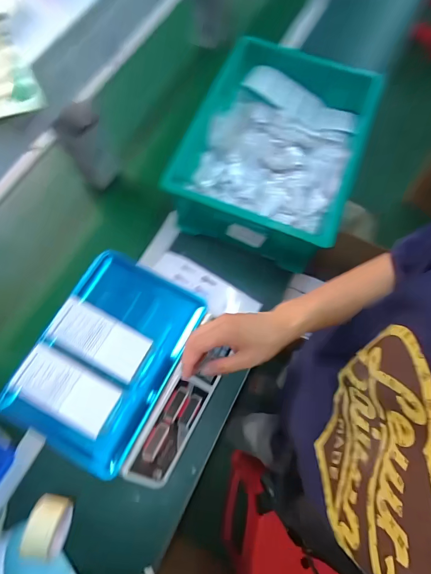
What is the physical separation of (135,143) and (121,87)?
0.188m

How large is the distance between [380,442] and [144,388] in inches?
15.27

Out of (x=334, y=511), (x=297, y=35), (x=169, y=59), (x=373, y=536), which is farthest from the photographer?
(x=297, y=35)

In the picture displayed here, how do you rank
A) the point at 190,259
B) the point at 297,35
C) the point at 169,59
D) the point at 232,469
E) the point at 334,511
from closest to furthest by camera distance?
the point at 334,511, the point at 190,259, the point at 169,59, the point at 232,469, the point at 297,35

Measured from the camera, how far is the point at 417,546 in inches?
8.70

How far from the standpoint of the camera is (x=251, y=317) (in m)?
0.383

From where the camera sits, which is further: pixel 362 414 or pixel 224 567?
pixel 224 567

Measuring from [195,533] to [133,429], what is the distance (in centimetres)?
84.0

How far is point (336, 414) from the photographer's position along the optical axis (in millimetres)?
398

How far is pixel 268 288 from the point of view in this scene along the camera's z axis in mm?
731

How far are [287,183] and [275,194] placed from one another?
38 mm

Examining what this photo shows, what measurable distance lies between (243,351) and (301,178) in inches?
19.07

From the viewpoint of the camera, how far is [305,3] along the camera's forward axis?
3.915 ft

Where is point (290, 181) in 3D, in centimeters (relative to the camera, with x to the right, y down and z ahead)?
(17.0, -24.0, 69.4)

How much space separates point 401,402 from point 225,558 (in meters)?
1.131

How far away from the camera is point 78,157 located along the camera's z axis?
733mm

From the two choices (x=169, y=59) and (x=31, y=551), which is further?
(x=169, y=59)

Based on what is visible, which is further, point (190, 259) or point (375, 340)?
point (190, 259)

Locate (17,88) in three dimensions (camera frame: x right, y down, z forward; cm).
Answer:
(-18.1, -18.2, 28.0)

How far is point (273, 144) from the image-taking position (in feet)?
2.367

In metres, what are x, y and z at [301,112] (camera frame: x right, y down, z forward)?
(0.212, -0.431, 0.755)

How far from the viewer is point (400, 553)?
9.21 inches

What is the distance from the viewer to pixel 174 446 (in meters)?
0.573
